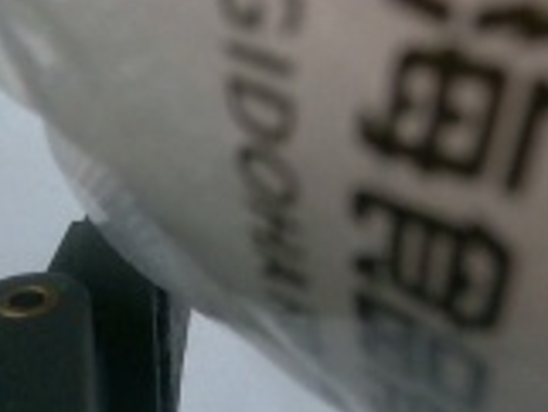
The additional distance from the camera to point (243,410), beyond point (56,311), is eight centimetres.
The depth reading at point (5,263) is seventeen centimetres.
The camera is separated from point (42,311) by eight centimetres.
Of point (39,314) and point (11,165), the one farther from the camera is point (11,165).
